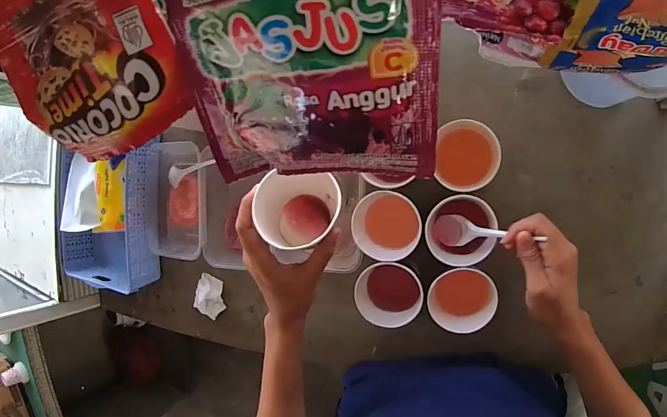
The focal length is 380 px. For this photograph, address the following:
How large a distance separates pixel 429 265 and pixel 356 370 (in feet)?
0.674

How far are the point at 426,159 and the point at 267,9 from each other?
6.8cm

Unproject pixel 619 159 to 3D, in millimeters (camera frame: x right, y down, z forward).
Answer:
(363, -61, 382)

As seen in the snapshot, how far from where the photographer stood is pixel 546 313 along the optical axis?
0.284m

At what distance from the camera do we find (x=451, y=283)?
59.7cm

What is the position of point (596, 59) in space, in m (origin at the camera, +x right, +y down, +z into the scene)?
(0.138, -0.081, 0.156)

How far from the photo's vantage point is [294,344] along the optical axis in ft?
1.161

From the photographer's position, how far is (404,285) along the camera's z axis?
499 millimetres

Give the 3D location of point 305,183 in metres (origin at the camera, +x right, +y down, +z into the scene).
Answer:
(-0.027, -0.024, 0.360)

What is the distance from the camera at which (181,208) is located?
573 millimetres

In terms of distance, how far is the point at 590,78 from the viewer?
0.976 ft

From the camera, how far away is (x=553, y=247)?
0.280 m

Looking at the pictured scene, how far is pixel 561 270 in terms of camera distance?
0.281 m

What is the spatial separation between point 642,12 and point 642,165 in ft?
1.325

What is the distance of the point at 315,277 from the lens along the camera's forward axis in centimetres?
34.1
